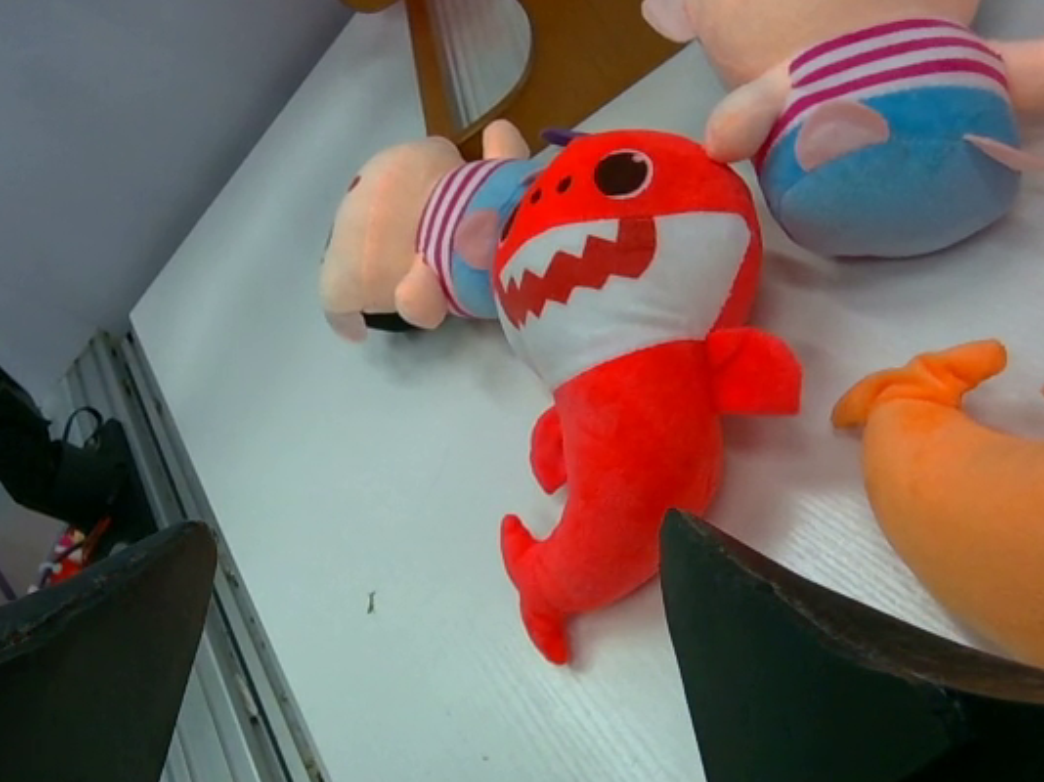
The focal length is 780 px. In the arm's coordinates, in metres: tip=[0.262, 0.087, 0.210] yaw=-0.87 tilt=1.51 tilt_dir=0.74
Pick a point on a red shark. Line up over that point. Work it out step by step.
Red shark: at (628, 255)
Where the gripper would land: (758, 735)
Error right in the image ≈ 0.019 m (as if seen from straight overhead; perspective puts the point's pixel left of the landing spot)
Error up in the image ≈ 0.151 m
Image right, in the arm's axes = (cos(yaw), sin(yaw)) = (cos(-0.87), sin(-0.87)) = (0.645, -0.764)
Image up, in the arm's axes = (-sin(yaw), cos(yaw)) = (0.764, 0.645)
Move = error right · image right + error up · image up = 0.019 · (0.645, -0.764) + 0.151 · (0.764, 0.645) = (0.128, 0.083) m
Goal = tip + move = (0.262, 0.087) + (0.128, 0.083) = (0.390, 0.170) m
Distance to move = √(0.128² + 0.083²) = 0.153 m
Lined up to begin with (within 0.02 m)? 0.153 ≥ 0.02, so no
